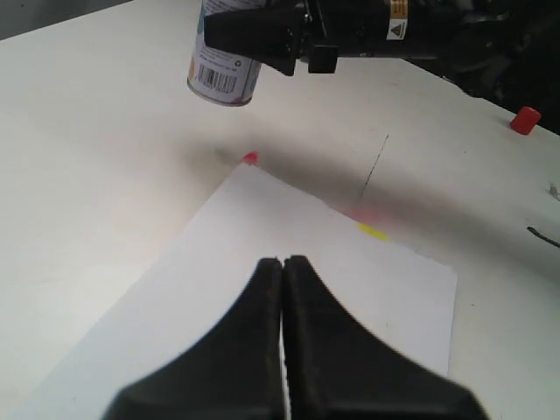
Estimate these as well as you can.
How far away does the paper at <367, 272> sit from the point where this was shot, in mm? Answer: 381 mm or so.
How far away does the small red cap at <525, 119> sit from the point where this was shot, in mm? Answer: 729 mm or so.
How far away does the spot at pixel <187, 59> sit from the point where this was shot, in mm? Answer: 566 mm or so.
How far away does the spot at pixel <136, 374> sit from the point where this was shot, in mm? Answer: 260 mm or so.
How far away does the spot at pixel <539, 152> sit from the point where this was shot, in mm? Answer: 704 mm or so.
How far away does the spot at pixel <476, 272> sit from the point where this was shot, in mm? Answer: 431 mm or so.
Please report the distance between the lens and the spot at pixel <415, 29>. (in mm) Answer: It's roughly 305 mm from the lens.
